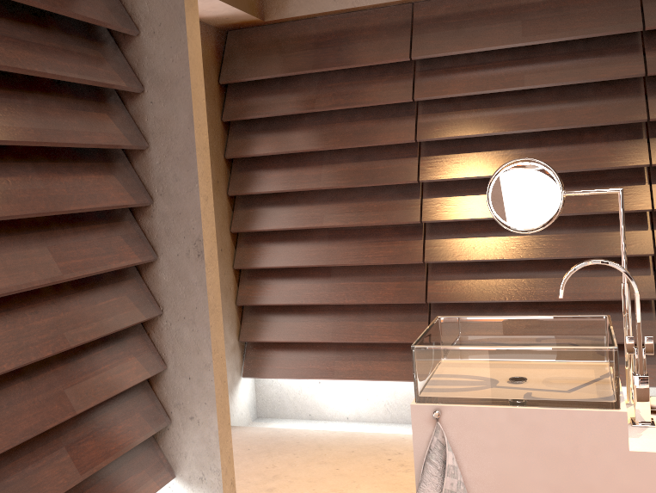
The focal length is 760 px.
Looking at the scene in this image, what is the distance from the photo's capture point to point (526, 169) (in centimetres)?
189

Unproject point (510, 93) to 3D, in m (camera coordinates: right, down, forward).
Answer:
(0.83, -0.70, 3.51)

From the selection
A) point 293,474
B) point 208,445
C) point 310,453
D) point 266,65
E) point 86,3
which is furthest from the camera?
point 266,65

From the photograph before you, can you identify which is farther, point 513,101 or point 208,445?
point 513,101

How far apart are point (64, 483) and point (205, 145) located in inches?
45.1

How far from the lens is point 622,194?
1.78 metres

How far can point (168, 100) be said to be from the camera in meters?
2.50

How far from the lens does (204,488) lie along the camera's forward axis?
2610 mm

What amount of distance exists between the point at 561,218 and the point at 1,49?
2.50m

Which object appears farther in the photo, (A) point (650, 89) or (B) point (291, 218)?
(B) point (291, 218)

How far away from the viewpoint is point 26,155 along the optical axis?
2076mm

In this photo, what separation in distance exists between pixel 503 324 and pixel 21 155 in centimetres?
136

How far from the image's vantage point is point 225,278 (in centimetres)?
383

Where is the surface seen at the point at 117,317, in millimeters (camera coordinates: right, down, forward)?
(-655, 222, 2347)

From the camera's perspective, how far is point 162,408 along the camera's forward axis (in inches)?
103

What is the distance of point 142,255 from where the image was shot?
2.48m

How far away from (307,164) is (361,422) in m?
1.35

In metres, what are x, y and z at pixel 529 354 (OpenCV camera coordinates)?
(0.41, 0.22, 1.58)

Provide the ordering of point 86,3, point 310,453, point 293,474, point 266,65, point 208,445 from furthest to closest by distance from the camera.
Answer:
point 266,65
point 310,453
point 293,474
point 208,445
point 86,3

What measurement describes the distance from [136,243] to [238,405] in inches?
65.1

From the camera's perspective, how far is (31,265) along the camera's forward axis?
1992 mm

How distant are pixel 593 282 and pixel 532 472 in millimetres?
2000
